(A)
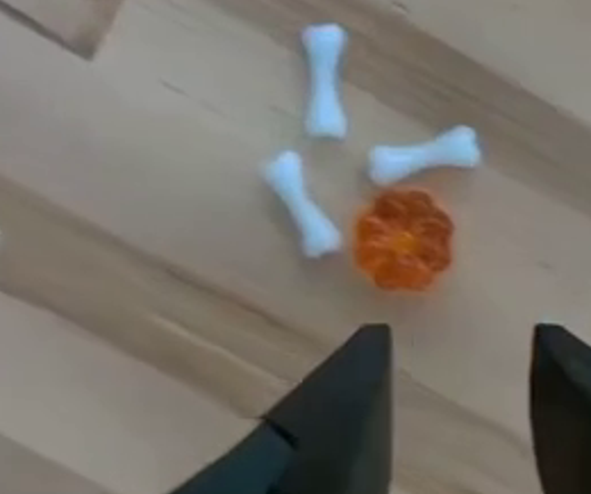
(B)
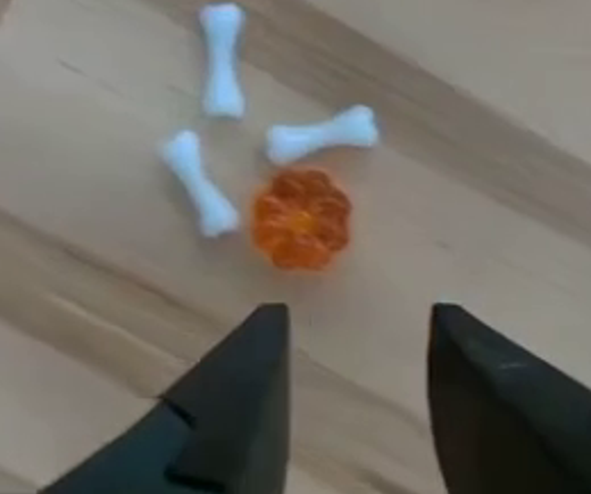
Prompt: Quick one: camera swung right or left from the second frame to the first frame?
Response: left

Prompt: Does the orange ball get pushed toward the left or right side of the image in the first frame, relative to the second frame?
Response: right

